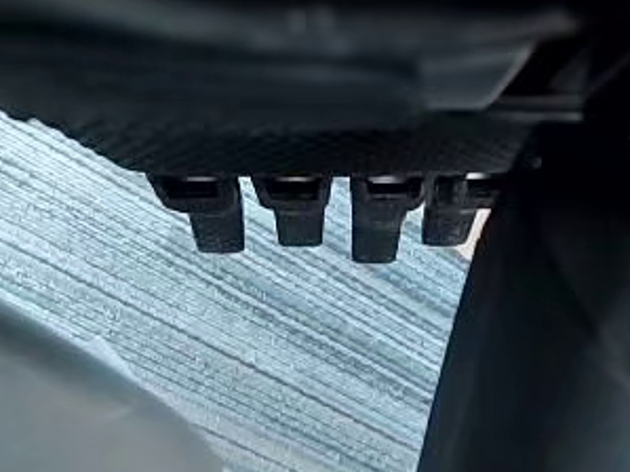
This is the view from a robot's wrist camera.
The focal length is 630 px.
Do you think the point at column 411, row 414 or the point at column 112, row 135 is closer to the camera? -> the point at column 112, row 135
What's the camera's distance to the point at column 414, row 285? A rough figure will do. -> about 576 mm
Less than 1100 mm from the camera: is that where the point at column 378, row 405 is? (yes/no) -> yes
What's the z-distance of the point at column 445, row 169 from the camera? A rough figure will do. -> about 74 mm
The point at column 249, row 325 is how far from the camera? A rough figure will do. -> about 517 mm
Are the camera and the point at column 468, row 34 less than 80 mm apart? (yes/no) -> yes
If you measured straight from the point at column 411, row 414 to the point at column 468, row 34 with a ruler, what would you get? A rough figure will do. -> about 519 mm
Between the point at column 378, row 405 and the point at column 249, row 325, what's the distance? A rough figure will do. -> about 132 mm
